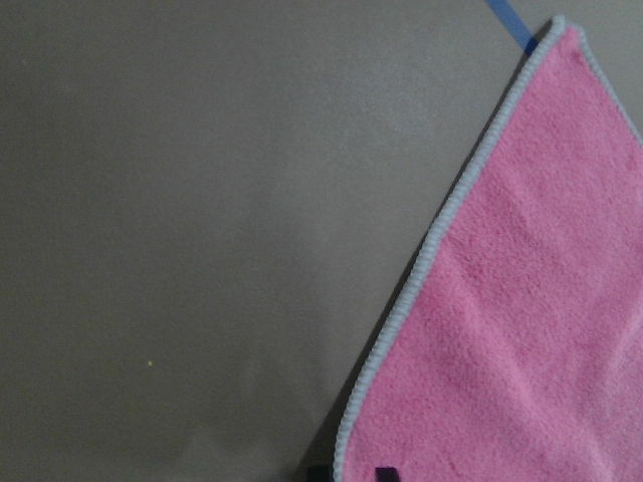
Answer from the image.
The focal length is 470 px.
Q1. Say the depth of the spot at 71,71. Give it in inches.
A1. I'd estimate 4.9 in.

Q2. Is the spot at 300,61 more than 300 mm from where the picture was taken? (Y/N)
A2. N

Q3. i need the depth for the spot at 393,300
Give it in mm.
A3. 181 mm.

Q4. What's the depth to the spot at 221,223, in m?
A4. It's about 0.147 m away.

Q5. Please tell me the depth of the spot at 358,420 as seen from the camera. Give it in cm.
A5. 17.2 cm.

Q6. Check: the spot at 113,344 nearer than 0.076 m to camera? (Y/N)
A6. N

